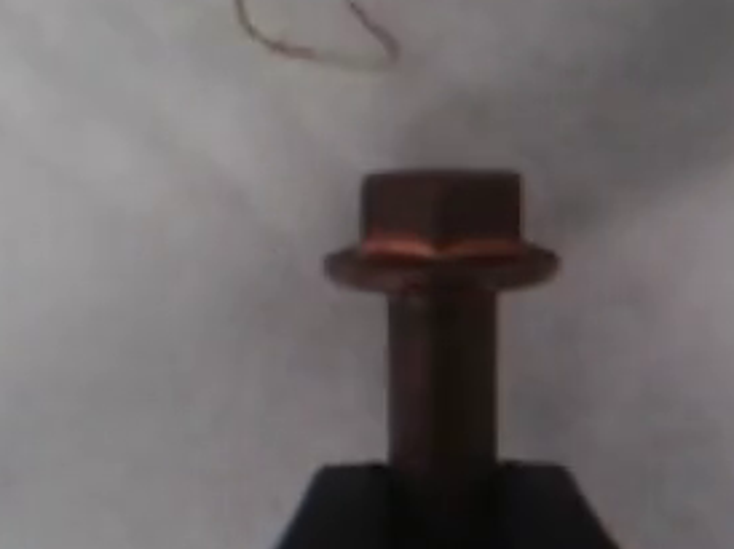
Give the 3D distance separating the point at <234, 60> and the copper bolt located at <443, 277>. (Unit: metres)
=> About 0.031 m.
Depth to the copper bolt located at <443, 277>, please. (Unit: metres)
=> About 0.107 m.
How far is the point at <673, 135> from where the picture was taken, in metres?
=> About 0.128 m.
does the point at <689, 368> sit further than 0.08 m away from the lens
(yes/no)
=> Yes.
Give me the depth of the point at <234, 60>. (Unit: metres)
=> About 0.121 m.
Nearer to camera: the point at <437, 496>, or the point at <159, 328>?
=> The point at <437, 496>.
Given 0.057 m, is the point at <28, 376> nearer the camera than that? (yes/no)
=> No.
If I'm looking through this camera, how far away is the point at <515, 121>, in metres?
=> About 0.126 m.
